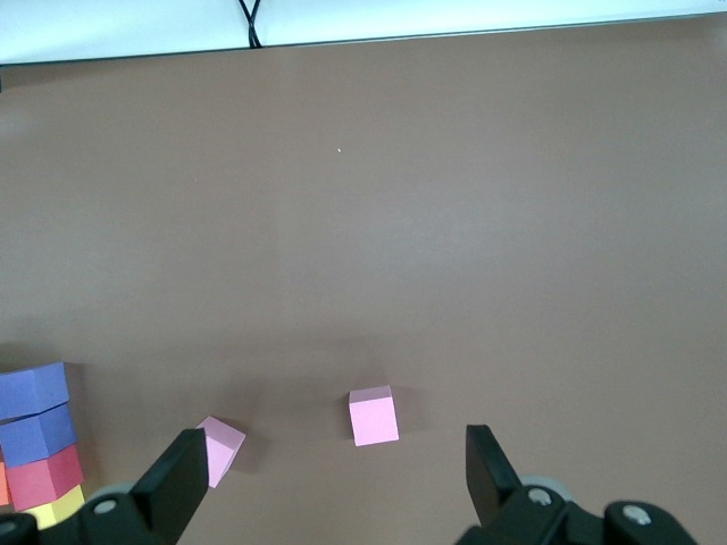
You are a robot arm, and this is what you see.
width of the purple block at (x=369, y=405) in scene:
60mm.
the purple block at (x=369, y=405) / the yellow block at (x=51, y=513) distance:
467mm.
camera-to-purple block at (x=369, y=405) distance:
599mm.
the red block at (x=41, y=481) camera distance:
608mm.
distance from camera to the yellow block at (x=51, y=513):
605mm.
